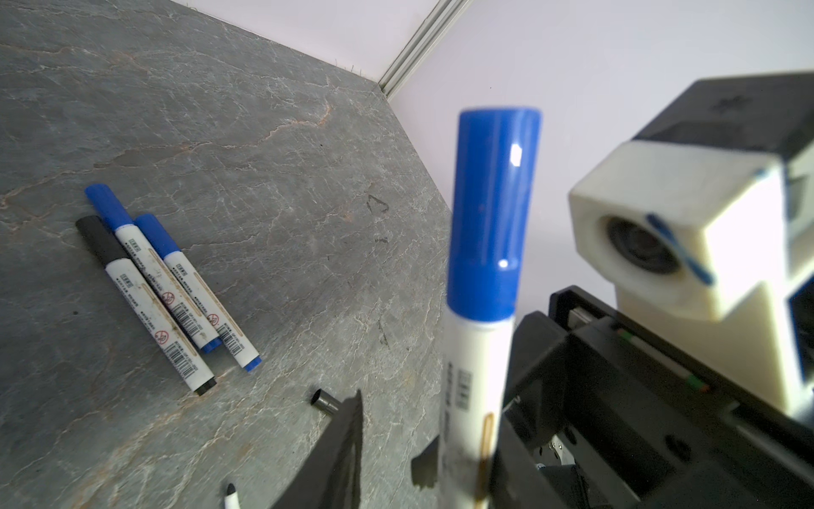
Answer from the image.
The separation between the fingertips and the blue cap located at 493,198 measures 77 millimeters.
